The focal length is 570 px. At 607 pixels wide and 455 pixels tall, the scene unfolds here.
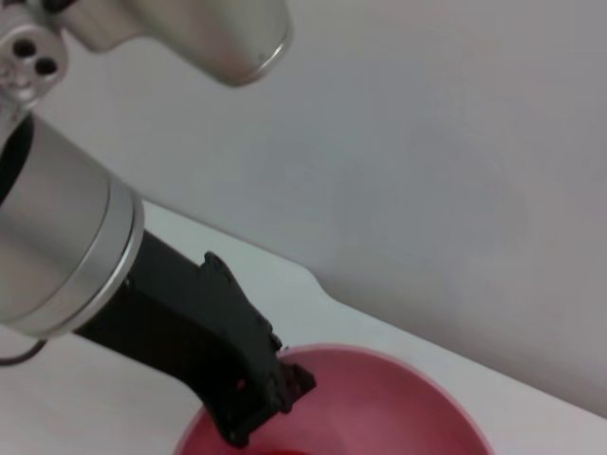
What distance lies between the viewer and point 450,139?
40.3 centimetres

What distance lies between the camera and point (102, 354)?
0.486m

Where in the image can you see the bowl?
(399, 398)

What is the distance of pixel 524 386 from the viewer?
1.479ft

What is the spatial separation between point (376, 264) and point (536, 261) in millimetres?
141

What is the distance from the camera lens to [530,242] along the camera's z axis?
409 mm

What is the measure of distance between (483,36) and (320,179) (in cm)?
18.5

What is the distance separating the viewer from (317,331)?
1.643 feet

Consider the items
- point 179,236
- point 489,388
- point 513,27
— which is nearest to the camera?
point 513,27

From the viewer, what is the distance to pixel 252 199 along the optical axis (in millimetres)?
558

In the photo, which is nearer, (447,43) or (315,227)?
(447,43)

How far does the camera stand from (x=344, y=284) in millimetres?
549

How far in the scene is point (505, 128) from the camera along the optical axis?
1.236 ft

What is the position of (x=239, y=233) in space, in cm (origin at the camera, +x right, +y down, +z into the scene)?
(-7.4, 0.5, 60.0)

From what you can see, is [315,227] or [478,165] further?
[315,227]

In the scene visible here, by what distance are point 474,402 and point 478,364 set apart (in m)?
0.038

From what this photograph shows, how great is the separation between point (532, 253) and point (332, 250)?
7.20 inches

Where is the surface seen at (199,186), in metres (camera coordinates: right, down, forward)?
(-0.114, -0.044, 0.593)
